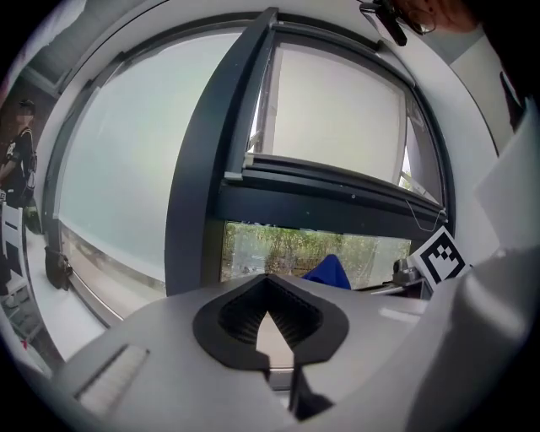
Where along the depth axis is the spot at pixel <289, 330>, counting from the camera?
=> approximately 71 mm
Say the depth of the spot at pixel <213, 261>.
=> approximately 249 mm
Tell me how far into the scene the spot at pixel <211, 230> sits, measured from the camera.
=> approximately 222 mm
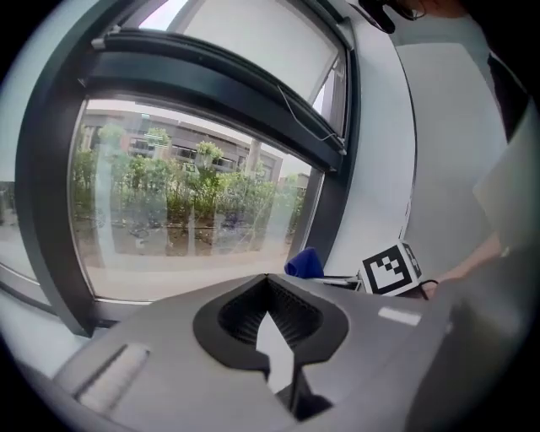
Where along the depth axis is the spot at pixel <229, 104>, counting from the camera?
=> approximately 208 mm
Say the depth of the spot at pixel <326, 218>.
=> approximately 558 mm
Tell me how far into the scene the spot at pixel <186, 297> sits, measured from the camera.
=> approximately 62 mm
